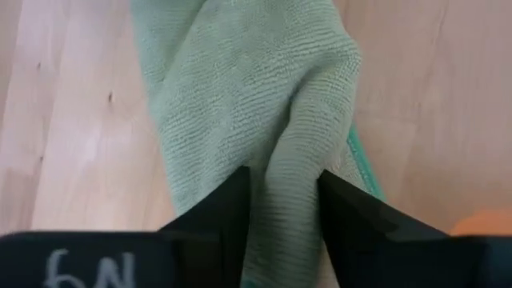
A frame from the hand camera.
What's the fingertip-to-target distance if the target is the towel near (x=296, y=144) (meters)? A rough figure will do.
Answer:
0.02 m from the fingertips.
